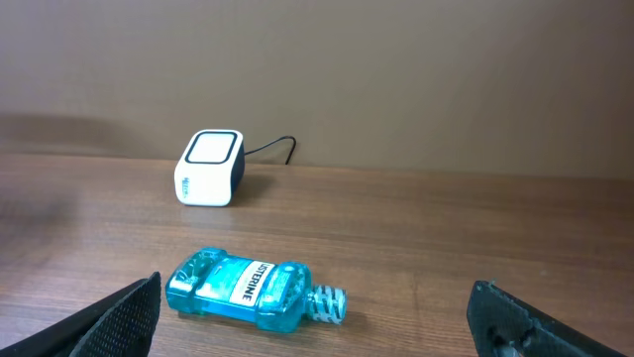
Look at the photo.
1. Without any mirroring error, which side of the gripper does the blue bottle seen at (x=256, y=292) show up on in the camera image, right or left?
left
2. Sweeping sideways from the photo's centre, which direction gets you to the edge without ever passing the white barcode scanner, right or left?
right
3. Would moving the gripper right in the camera's view bring it closer to the blue bottle seen at (x=256, y=292)?
no
4. Splitting the photo into two halves along a vertical line through the gripper, is the white barcode scanner missing from the left or right part?
right
